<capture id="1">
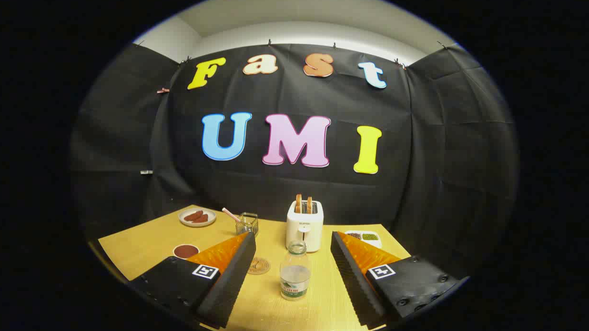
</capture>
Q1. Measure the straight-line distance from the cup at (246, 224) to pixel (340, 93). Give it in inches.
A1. 35.2 inches

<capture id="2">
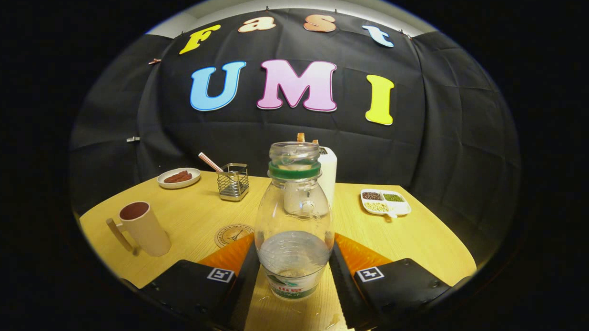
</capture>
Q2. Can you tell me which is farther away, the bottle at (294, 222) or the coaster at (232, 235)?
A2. the coaster

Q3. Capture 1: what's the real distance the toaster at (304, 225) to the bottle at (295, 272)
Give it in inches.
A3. 10.1 inches

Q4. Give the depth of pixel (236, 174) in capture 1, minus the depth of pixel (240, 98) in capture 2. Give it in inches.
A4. 7.9 inches

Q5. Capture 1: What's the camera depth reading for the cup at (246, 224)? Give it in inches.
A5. 20.7 inches

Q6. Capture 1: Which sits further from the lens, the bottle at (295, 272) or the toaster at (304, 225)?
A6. the toaster

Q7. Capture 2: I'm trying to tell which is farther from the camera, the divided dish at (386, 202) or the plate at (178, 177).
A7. the plate

